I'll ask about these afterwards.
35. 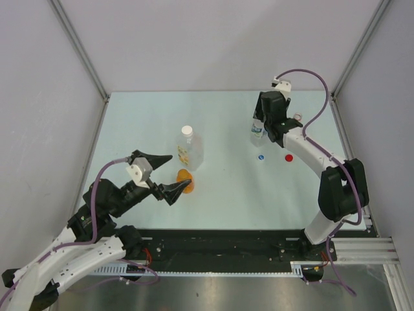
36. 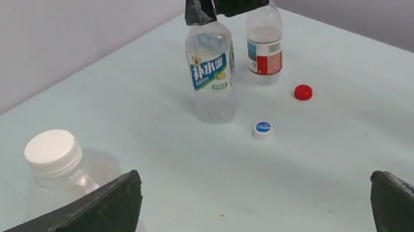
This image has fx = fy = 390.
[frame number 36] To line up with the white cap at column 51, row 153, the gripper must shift left.
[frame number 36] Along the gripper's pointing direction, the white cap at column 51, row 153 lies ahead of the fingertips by 4.0 inches.
